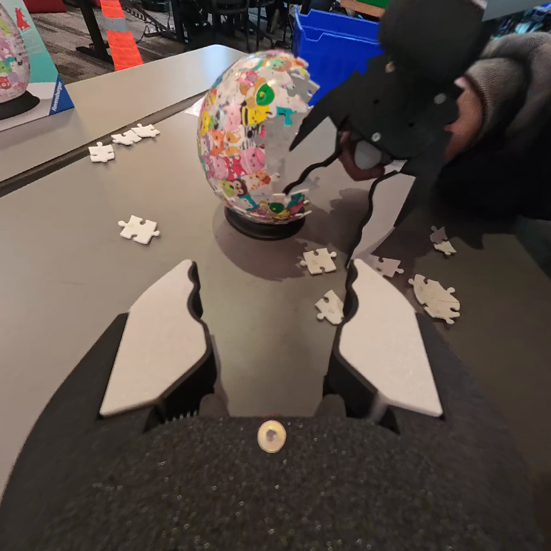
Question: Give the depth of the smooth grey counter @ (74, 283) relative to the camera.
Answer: 18.5 centimetres

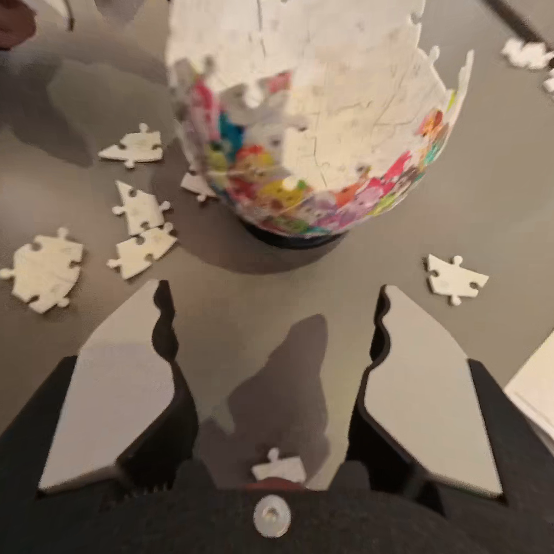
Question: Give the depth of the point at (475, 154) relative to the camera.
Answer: 24.1 centimetres

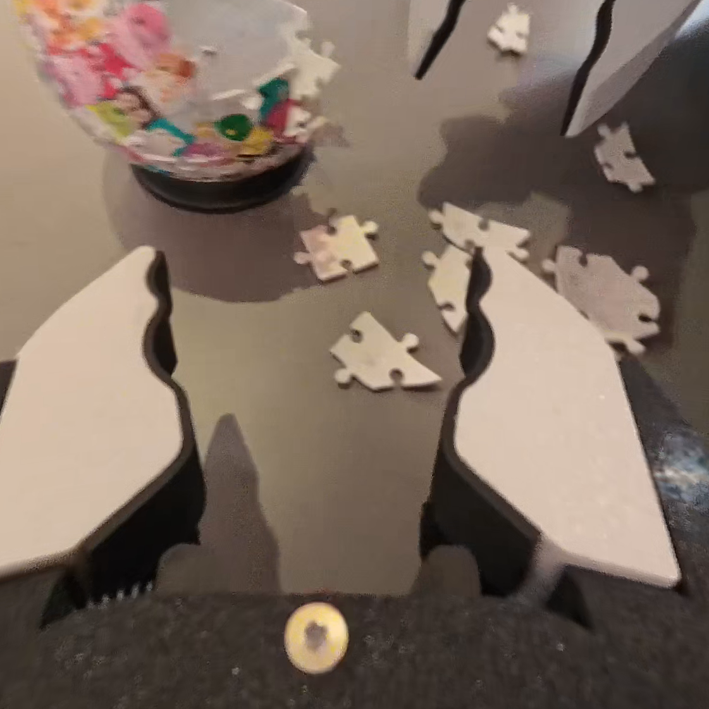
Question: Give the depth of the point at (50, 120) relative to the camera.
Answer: 23.6 centimetres

